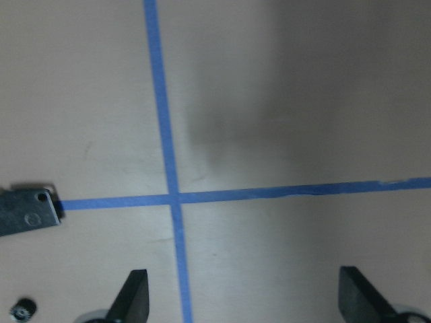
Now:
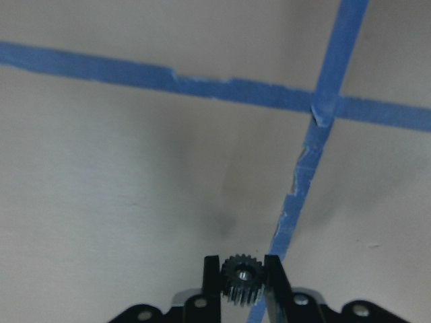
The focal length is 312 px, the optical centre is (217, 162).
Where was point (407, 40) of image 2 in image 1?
out of view
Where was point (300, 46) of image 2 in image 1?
out of view
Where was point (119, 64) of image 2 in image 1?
[352, 183]
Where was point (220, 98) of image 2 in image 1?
[402, 188]
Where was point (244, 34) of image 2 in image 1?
[410, 158]
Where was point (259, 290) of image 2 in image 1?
on the gripper
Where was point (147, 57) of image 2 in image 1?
[365, 177]
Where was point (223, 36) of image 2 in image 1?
[401, 161]
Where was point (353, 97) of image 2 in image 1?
out of view
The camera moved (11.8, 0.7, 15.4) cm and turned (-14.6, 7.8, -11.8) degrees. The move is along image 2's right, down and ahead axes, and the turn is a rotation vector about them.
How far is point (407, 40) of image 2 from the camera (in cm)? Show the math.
In image 1: out of view, so can't triangulate
Depth by eye: about 12.0 cm
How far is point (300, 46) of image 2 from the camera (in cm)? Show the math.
In image 1: out of view, so can't triangulate
Depth by eye: about 12.1 cm
